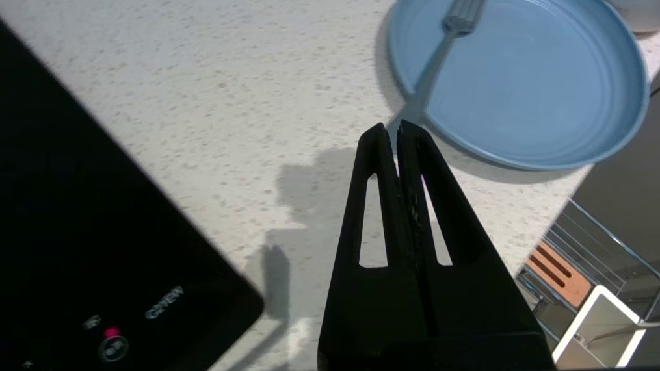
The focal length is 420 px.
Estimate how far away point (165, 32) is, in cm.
31.8
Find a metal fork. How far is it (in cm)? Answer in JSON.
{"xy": [465, 12], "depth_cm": 33.4}
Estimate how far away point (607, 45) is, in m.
0.330
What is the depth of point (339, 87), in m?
0.306
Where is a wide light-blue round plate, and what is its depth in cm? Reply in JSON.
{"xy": [540, 98], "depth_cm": 31.2}
